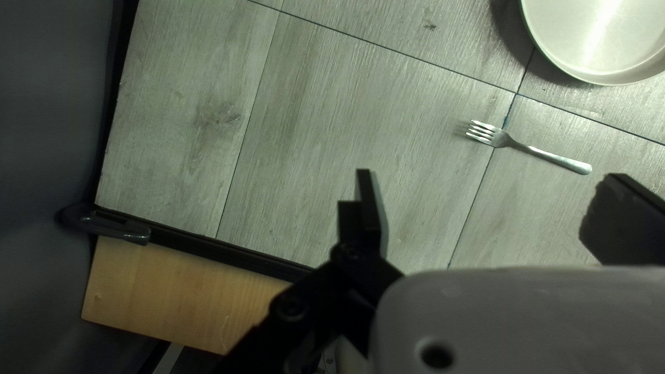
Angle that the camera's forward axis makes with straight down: 11 deg
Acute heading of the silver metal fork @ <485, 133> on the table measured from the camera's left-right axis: 21 deg
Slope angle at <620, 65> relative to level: 2 deg
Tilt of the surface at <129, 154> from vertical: 90 deg
